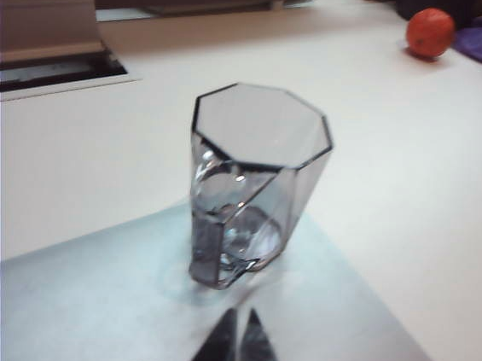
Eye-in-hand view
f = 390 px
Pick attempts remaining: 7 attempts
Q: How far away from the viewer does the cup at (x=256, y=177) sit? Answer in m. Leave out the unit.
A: 0.191
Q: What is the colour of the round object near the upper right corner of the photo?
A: Orange-red
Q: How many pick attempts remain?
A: 7 attempts
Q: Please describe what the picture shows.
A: A clear, angular drinking glass stands on a pale blue mat on a white surface, with a round orange-red object in the background and the dark tip of a gripper at the lower edge.
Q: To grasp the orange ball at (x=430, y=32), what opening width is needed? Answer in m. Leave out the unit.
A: 0.077
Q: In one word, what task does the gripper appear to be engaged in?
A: Grasping
